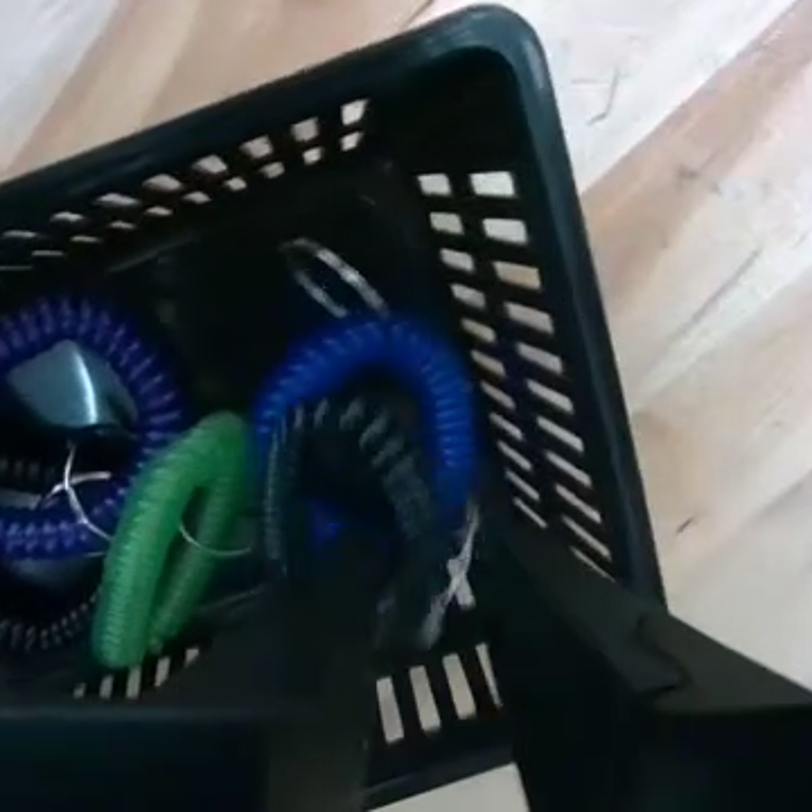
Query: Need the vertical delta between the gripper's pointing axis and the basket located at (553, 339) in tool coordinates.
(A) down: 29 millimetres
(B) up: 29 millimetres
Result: B
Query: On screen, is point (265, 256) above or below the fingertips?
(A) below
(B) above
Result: B
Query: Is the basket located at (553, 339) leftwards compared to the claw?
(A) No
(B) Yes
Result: A
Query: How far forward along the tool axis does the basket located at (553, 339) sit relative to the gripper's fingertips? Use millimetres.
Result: 6 millimetres.
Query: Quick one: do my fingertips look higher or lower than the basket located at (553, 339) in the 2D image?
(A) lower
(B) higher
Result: A
